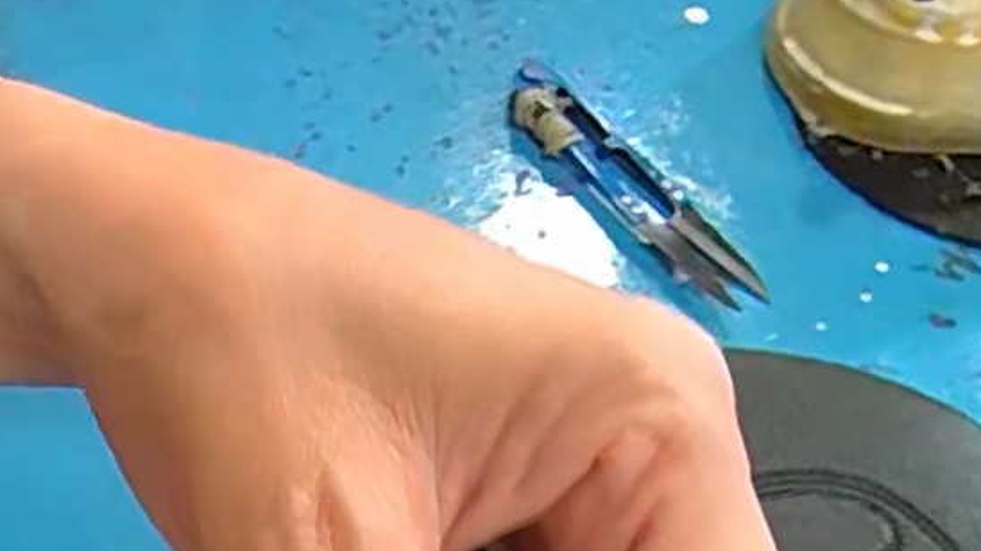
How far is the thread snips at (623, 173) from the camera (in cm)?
32.9
